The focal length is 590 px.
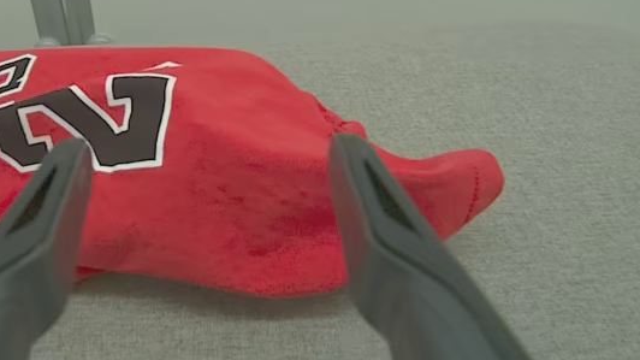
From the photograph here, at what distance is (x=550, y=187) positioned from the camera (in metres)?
0.327

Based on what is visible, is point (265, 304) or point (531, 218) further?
point (531, 218)

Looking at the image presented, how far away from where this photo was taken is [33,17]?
0.680 meters

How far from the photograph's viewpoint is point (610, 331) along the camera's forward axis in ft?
0.859

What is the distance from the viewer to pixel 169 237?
0.729 feet

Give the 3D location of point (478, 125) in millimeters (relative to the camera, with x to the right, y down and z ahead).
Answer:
(89, -32, 366)

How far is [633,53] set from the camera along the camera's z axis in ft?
1.540

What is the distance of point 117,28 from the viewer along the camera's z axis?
0.713 m

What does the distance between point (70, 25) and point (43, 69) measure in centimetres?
49.0

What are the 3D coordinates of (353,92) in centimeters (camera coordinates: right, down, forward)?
(2.0, -5.6, 38.5)

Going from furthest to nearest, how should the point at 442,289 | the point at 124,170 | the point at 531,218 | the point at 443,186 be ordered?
the point at 531,218, the point at 443,186, the point at 124,170, the point at 442,289

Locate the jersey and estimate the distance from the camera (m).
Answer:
[213,194], 0.221 m

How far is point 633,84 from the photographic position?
0.425 meters

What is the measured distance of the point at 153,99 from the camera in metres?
0.228

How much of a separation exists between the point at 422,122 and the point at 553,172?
7.1cm

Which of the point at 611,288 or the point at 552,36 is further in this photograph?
the point at 552,36

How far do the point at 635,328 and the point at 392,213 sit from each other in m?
0.206

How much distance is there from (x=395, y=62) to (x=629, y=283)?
0.202m
